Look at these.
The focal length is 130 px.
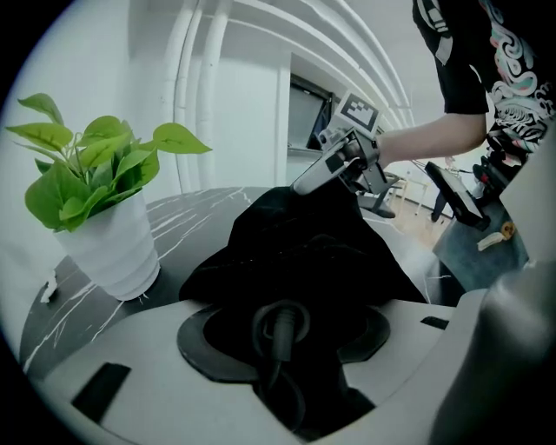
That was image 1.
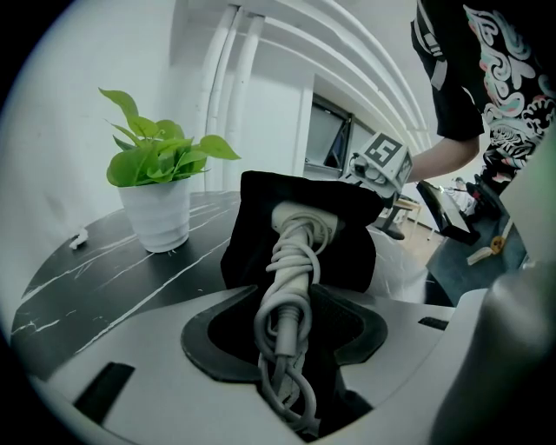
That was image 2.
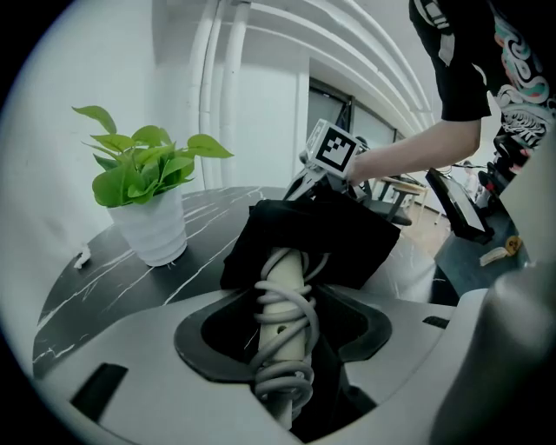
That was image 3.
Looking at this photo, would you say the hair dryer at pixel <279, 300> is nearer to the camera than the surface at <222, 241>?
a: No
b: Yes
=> b
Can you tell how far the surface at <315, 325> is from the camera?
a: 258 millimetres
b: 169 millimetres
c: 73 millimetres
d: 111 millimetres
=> c
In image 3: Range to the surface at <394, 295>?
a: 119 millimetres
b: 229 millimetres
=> a
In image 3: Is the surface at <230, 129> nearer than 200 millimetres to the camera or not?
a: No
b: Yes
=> a
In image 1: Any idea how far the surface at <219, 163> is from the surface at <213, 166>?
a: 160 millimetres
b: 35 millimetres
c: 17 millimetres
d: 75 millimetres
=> a
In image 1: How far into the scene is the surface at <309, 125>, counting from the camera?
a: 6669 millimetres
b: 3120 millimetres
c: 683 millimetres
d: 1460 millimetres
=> d
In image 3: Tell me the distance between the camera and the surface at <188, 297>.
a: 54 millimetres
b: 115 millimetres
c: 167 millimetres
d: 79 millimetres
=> b
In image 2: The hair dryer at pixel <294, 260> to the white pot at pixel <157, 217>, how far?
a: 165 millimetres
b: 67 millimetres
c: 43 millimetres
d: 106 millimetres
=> a
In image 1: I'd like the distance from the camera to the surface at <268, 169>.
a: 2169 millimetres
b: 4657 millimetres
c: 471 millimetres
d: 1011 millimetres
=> d
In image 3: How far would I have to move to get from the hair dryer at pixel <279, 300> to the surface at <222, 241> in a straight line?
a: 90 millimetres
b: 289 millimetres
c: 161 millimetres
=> c
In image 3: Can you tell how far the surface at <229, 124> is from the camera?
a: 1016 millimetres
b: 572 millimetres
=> b
